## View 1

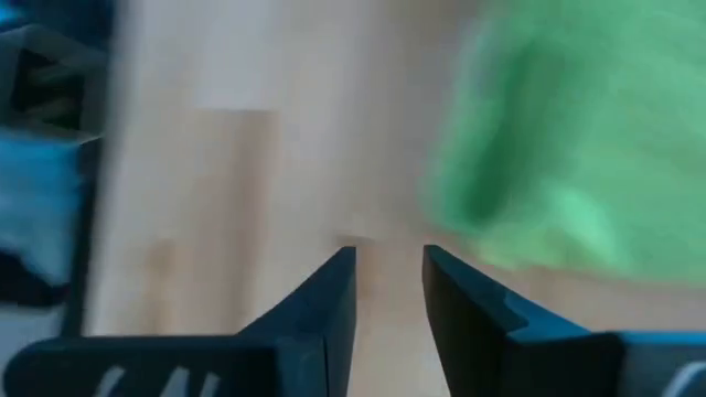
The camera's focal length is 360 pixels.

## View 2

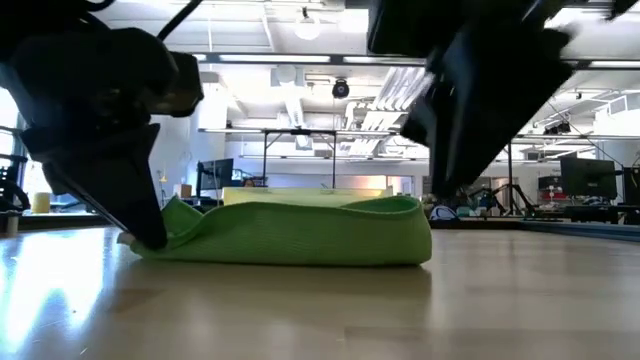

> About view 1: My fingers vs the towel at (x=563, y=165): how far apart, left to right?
Right 6.9 centimetres
